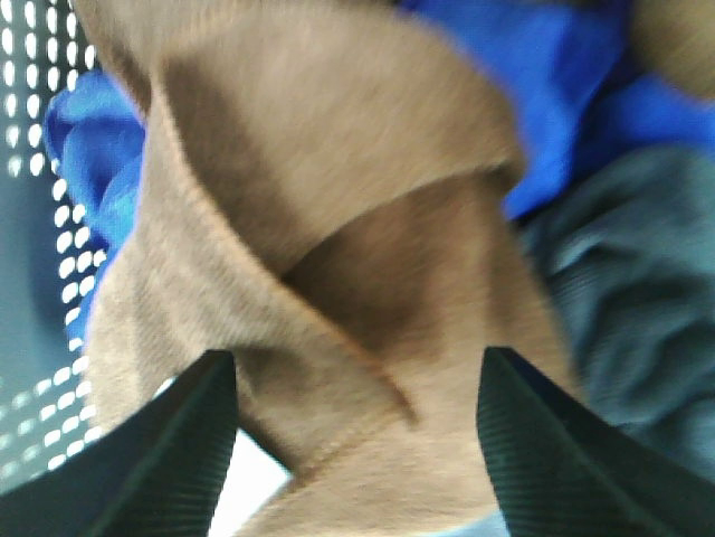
In this image, the depth of the spot at (213, 157) is roughly 13.1 centimetres.
The spot at (143, 468) and the spot at (600, 222) are 15.2 centimetres apart.
In camera coordinates, the spot at (192, 41) has a depth of 13.2 centimetres.
The direct distance between the spot at (213, 157) and the spot at (17, 416) works out to 13.2 centimetres.
The real-world distance between the spot at (192, 41) and the spot at (468, 203) is approximately 7.7 centimetres.
In this photo, of the spot at (385, 255) and the spot at (17, 416), the one closer to the camera is the spot at (385, 255).
Of the pair the spot at (143, 468) and the spot at (600, 222), the one farther out is the spot at (600, 222).
The spot at (468, 203) lies at roughly 13.9 centimetres from the camera.
